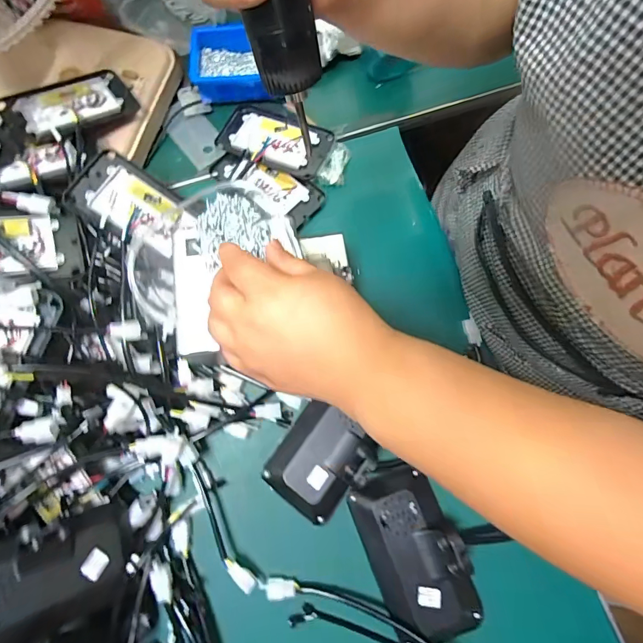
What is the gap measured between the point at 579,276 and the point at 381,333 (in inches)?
5.33

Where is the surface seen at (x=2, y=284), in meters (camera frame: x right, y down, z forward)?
(-0.311, -0.037, 0.352)

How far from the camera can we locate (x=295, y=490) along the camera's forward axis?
45.1 cm

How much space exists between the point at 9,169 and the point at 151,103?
8.21 inches

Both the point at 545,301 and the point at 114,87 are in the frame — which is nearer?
the point at 545,301

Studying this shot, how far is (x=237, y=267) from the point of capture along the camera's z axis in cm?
25.4

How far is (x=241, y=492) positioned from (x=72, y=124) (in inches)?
19.24

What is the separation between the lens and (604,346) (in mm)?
284

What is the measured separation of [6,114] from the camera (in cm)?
43.7

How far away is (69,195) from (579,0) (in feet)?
1.54

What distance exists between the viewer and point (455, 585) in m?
0.46

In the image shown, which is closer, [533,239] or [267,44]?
[267,44]

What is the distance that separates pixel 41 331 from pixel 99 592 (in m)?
0.26

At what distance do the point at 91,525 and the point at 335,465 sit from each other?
0.844 feet

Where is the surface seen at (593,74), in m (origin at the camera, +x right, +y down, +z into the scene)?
(0.130, -0.120, 0.192)

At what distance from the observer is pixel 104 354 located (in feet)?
1.41

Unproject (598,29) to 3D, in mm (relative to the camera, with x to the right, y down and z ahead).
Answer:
(126, -135, 182)

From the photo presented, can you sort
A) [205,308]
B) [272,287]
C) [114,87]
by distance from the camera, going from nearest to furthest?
[272,287], [205,308], [114,87]

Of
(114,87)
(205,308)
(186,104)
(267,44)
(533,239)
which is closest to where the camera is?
(267,44)

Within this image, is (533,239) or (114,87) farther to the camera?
(114,87)

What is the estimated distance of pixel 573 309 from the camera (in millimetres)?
293

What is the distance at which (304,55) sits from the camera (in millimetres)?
182

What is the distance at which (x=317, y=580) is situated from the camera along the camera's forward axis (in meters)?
0.46
